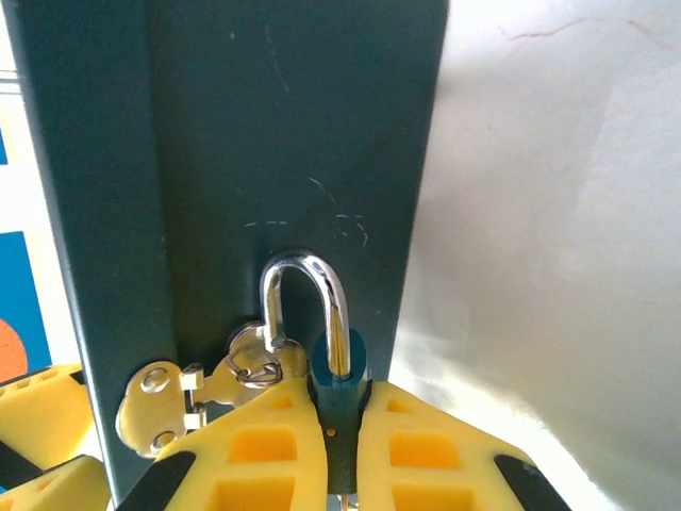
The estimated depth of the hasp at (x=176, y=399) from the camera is 8.5cm.
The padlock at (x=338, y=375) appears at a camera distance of 7.7cm.
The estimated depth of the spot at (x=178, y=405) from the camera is 8.6cm.
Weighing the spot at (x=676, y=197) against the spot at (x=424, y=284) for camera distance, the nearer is the spot at (x=676, y=197).
